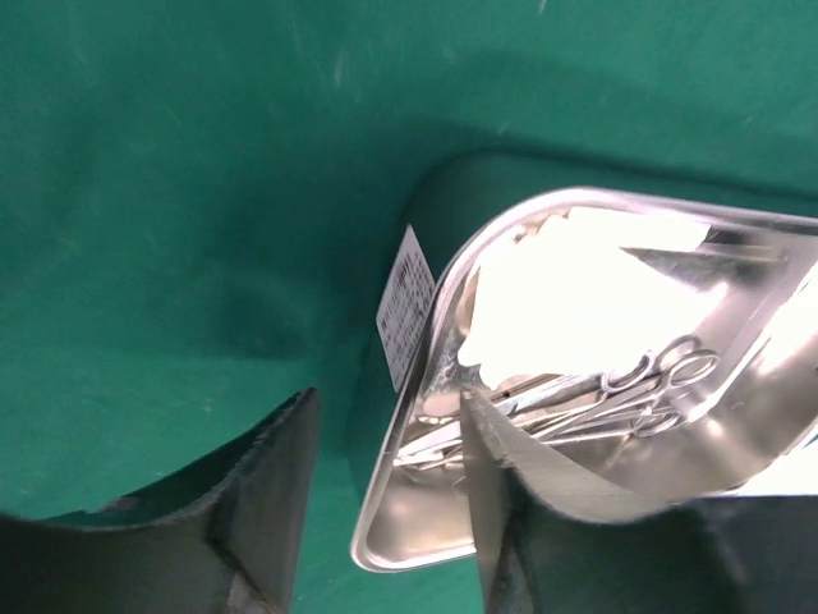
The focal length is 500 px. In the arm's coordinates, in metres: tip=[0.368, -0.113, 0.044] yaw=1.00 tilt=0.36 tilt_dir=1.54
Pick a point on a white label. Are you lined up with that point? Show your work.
White label: pixel (404, 306)
Spot straight below the gripper: (389, 393)
Gap right in the picture ~ 0.007 m
Gap up in the picture ~ 0.026 m
Picture right, in the arm's axes = (cos(yaw), sin(yaw)) = (cos(1.00), sin(1.00)) = (0.540, 0.841)
Picture up, in the arm's axes = (-sin(yaw), cos(yaw)) = (-0.841, 0.540)
Move = gap right * picture right + gap up * picture up = 0.007 * (0.540, 0.841) + 0.026 * (-0.841, 0.540) = (-0.018, 0.020) m
Goal = tip + move = (0.368, -0.113) + (-0.018, 0.020) = (0.350, -0.093) m
Distance to move = sqrt((-0.018)**2 + 0.020**2) = 0.027 m
Lined up (within 0.02 m)? 0.027 >= 0.02, so no
